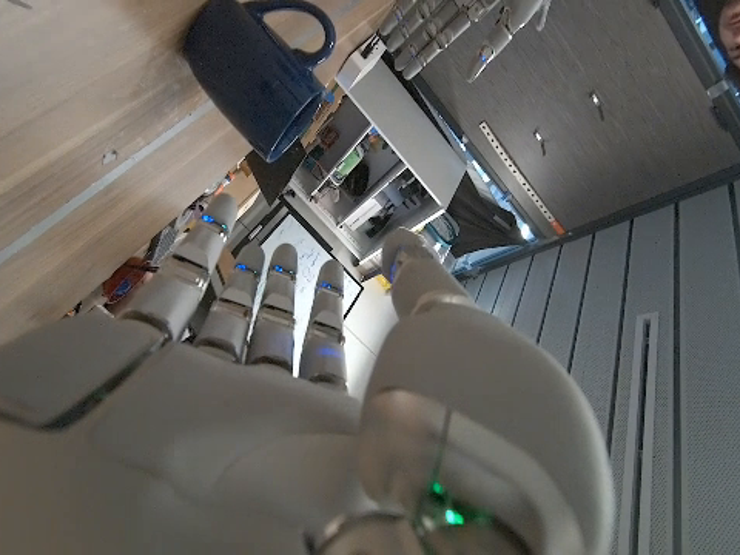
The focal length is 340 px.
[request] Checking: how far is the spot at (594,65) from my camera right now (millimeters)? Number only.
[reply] 1765
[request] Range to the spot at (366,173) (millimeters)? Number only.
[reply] 2622
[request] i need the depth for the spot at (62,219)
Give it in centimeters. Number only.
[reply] 29.2
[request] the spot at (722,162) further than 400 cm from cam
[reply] nope
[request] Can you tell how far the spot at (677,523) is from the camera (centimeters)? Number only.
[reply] 111.0
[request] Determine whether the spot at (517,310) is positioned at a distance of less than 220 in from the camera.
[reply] yep
